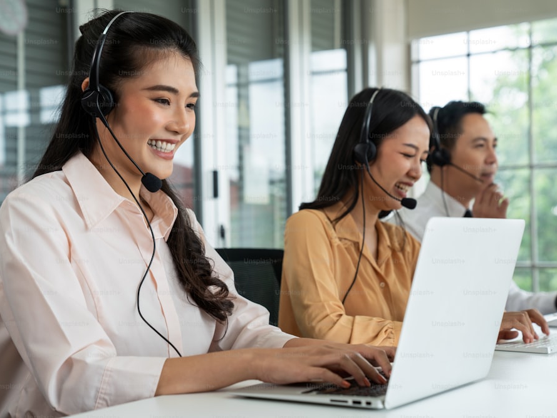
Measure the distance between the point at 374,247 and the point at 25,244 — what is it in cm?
120

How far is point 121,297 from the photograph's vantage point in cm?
127

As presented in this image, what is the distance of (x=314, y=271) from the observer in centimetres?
177

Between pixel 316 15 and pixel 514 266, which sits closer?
pixel 514 266

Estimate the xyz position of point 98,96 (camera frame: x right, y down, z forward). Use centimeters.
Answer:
(-35, -22, 133)

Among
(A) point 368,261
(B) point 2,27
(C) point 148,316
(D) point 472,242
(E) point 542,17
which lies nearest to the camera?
(D) point 472,242

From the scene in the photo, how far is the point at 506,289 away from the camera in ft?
3.55

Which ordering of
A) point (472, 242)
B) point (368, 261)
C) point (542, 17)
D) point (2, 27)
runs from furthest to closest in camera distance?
point (542, 17), point (2, 27), point (368, 261), point (472, 242)

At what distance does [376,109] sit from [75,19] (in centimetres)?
138

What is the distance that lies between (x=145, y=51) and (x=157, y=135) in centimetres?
17

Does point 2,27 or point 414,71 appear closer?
point 2,27

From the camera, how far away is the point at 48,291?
3.47 feet

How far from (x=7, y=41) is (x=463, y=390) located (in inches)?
84.2

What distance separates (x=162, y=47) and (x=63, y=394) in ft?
2.41

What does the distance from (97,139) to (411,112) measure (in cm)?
104

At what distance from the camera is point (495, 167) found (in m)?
2.84

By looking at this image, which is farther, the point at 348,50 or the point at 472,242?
the point at 348,50

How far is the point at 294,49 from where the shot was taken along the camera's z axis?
407 cm

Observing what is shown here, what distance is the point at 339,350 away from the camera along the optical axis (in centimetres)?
103

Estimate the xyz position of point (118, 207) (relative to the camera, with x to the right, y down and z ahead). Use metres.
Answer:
(-0.31, 0.00, 1.33)

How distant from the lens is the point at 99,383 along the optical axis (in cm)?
101

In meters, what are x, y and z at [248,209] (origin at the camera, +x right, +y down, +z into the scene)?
(-0.17, 0.00, 3.75)

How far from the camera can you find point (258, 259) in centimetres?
201
